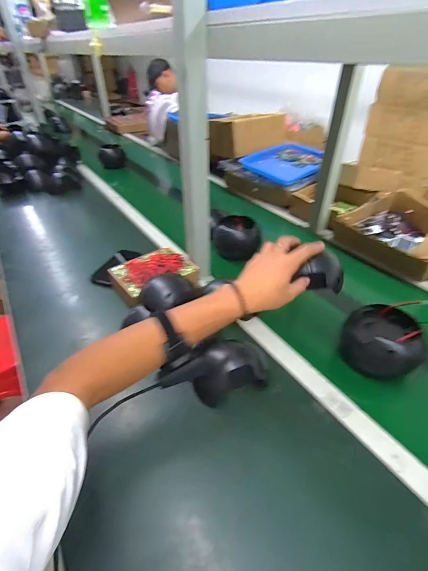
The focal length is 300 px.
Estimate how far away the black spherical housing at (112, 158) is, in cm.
145.9
